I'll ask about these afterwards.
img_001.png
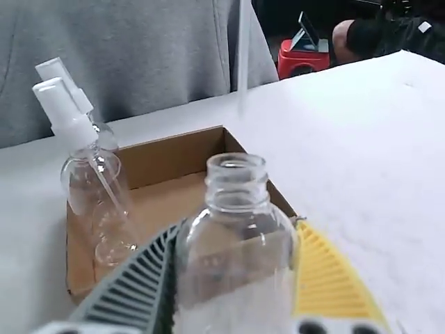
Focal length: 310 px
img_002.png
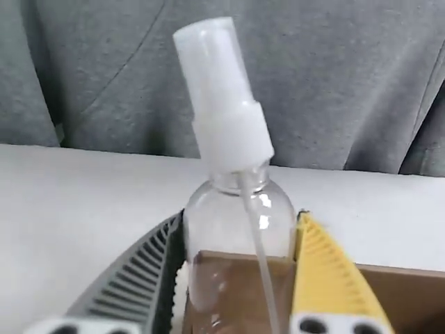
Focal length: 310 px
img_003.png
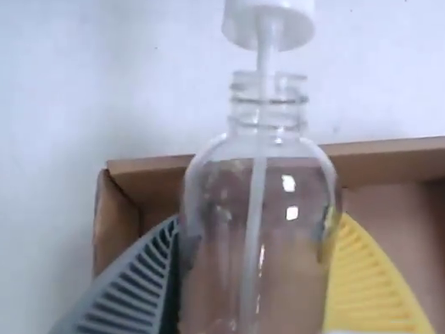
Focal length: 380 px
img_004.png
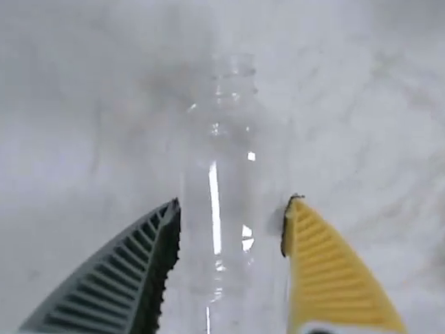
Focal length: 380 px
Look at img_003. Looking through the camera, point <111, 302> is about 0.09 metres away.
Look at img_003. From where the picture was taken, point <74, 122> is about 0.18 metres away.
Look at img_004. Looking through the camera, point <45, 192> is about 0.15 metres away.
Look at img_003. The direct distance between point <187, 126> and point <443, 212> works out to 0.12 metres.
